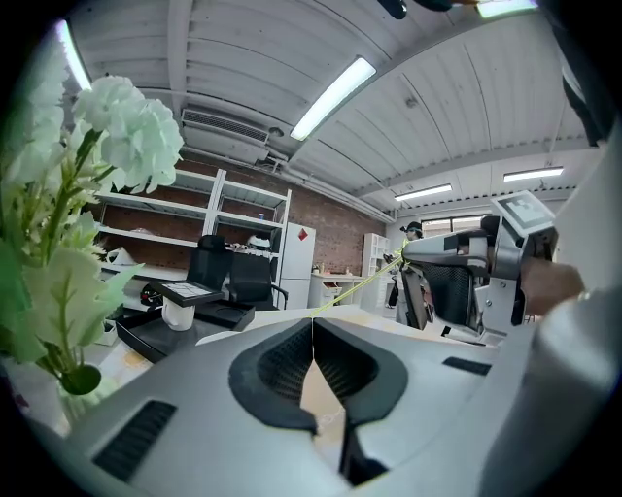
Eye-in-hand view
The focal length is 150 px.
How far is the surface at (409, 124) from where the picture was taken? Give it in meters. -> 1.373 m.
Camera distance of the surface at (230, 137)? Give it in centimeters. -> 165.1 cm.
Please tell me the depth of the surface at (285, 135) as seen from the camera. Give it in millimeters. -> 1968 mm.
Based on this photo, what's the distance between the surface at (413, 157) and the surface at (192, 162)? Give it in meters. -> 3.685 m.
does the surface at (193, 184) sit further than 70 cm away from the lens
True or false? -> True.
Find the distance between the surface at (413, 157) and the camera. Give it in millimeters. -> 1953 mm.
